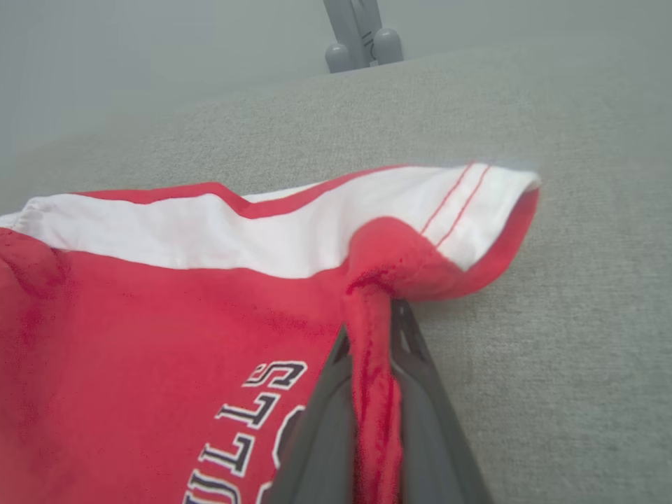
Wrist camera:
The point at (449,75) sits 224 millimeters from the camera.
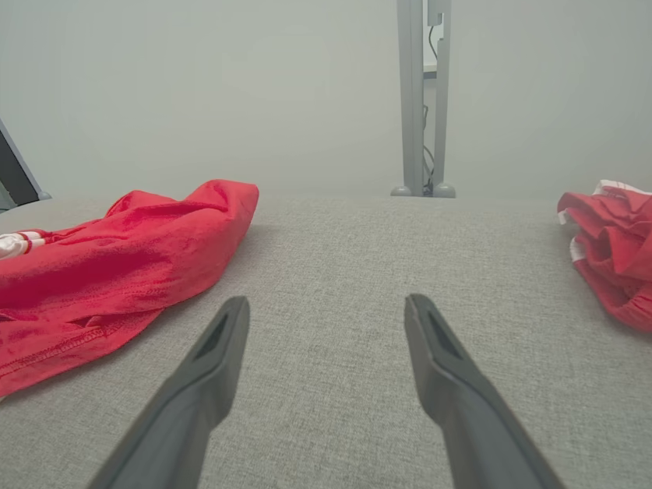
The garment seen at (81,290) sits 238 millimeters from the camera.
